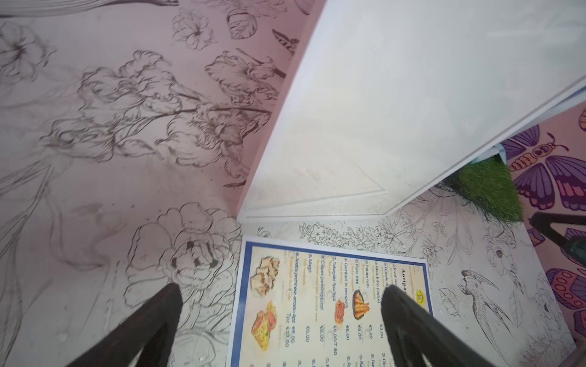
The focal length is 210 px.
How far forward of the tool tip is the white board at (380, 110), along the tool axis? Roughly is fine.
To be level with the white board at (380, 110), the gripper must still advance 8cm.
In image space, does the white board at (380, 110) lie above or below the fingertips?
The white board at (380, 110) appears above the fingertips in the camera image.
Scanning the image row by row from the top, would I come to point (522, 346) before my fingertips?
No.
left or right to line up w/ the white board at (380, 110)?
For alignment with the white board at (380, 110), the direction of travel is right.
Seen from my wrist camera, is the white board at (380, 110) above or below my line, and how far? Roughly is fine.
On the wrist cam picture, the white board at (380, 110) is away from where the fingers aim, vertically, by 6cm up.
